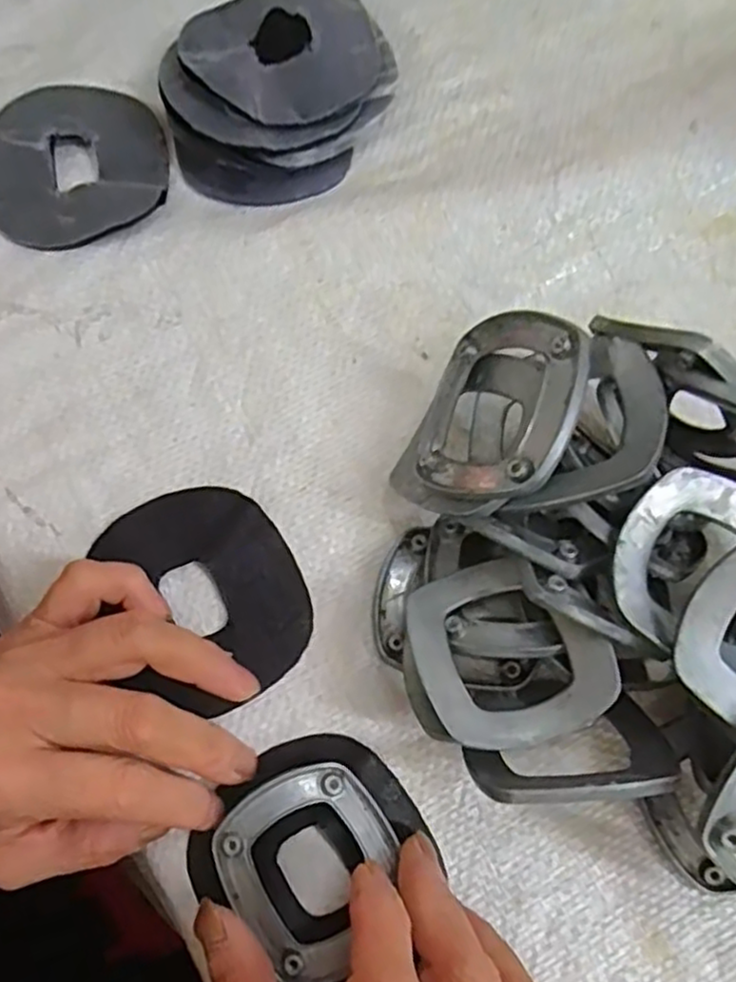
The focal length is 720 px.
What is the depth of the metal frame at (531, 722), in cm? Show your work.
Edges: (427, 700), (607, 640)
Real size ≈ 5.9 cm
Size in pixels = √((607 - 427)² + (700 - 640)²) = 190 px
Depth = focal length × real size / size in pixels = 720 × 5.9 / 190 = 22.4 cm
